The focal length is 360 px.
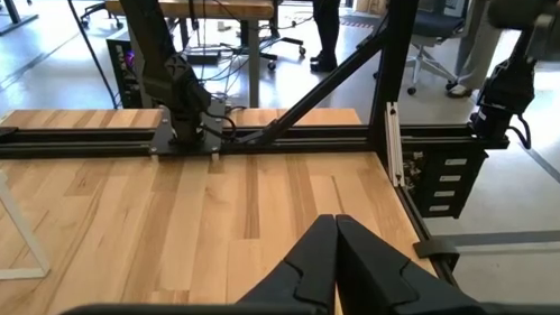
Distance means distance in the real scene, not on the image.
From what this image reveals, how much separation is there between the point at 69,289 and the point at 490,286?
5.381 feet

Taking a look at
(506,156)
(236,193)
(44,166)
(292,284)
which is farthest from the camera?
(506,156)

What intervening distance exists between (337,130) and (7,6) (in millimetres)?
5136

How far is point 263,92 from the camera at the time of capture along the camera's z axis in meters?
3.054

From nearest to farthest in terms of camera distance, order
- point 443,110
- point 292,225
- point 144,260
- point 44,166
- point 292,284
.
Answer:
point 292,284 → point 144,260 → point 292,225 → point 44,166 → point 443,110

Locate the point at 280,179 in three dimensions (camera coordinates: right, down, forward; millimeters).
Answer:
(1, 41, 659)

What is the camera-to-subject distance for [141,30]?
558mm

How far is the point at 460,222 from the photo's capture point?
1.864 metres

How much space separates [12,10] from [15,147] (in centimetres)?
479.8

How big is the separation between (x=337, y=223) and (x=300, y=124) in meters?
0.693

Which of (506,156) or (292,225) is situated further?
(506,156)

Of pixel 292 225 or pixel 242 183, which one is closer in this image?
pixel 292 225

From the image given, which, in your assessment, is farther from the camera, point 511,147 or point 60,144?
point 511,147

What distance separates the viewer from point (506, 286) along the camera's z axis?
151.4cm

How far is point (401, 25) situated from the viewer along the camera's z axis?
0.603 meters

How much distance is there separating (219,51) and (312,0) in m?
1.467

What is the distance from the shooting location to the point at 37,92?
9.893ft

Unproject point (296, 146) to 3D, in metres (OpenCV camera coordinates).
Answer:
(0.035, -0.022, 0.731)

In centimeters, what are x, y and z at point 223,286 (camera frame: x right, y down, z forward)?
(-7.2, 16.7, 46.8)

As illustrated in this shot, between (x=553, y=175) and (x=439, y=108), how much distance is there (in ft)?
3.329

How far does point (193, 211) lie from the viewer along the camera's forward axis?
587 millimetres

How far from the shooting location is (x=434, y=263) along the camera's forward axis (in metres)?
0.495

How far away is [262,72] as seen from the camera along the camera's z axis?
3.446m
